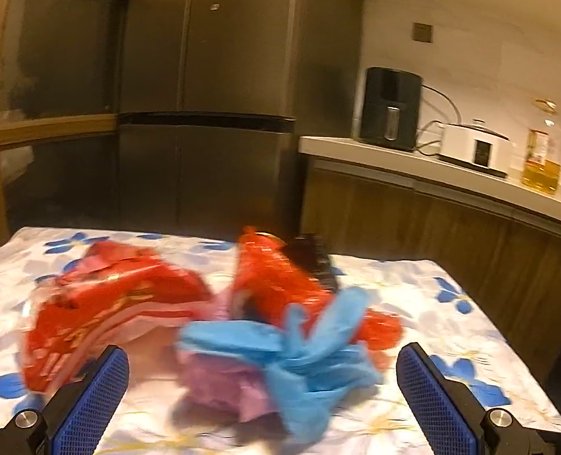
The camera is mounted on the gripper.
Looking at this photo, would you say the spot at (x=287, y=294) is nearer to the camera than the spot at (x=398, y=245)? (Y/N)
Y.
I need to know if the spot at (x=373, y=140) is closer than 2 metres to the camera. (Y/N)
Y.
Is it the case that the spot at (x=369, y=11) is closer to the camera than the spot at (x=255, y=45)? (Y/N)
N.
What's the depth of the spot at (x=374, y=196) in this frame?
Approximately 0.909 metres.
What is the true 3D distance from the spot at (x=373, y=140) to the spot at (x=369, y=11)?
Approximately 0.677 metres.
From this vantage point, how far off is the spot at (x=174, y=25)?
Approximately 0.896 metres.
